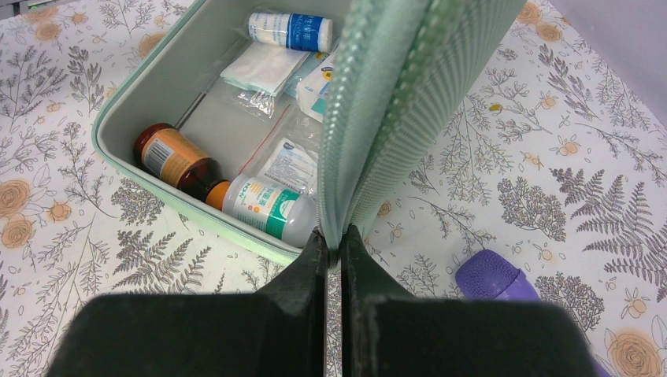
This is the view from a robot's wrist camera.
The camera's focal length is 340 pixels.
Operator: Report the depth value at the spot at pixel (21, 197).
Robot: 33.0 centimetres
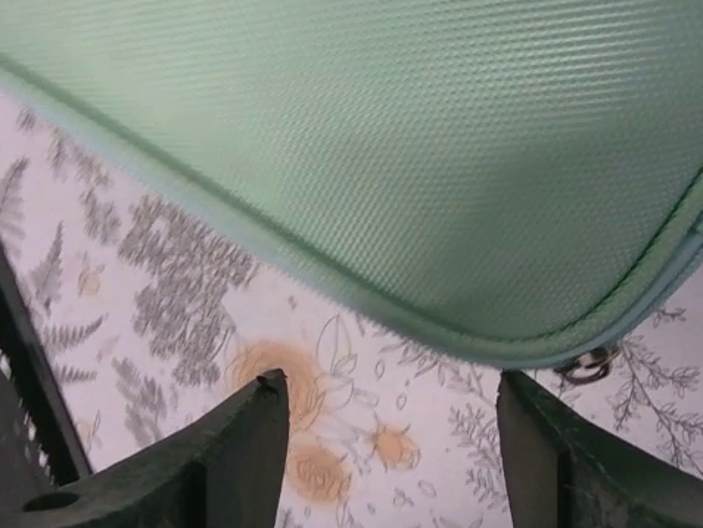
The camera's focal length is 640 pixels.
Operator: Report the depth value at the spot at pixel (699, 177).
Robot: 12.0 centimetres
